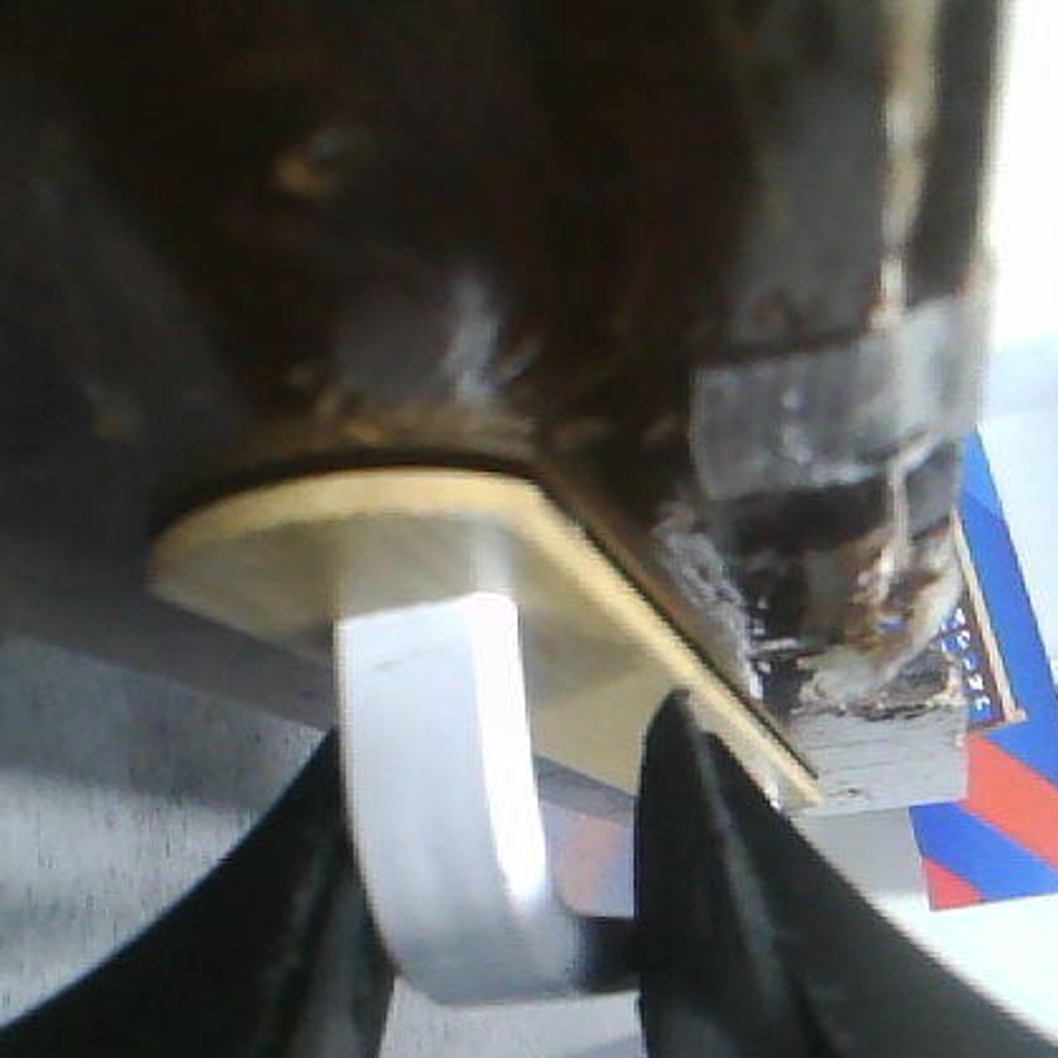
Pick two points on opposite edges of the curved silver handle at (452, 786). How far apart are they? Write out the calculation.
True size ≈ 3.1 cm
Opposite edges: (396, 607), (519, 1000)
Apparent size = √((519 - 396)² + (1000 - 607)²) = 412 px
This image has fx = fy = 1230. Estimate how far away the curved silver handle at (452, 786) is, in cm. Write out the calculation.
Depth = focal length × true size / apparent size = 1230 × 3.1 / 412 = 9.3 cm
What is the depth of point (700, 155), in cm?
5.9
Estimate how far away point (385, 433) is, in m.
0.078
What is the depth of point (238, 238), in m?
0.060
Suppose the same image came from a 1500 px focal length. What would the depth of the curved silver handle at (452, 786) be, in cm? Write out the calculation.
Depth = focal length × true size / apparent size = 1500 × 3.1 / 412 = 11.3 cm
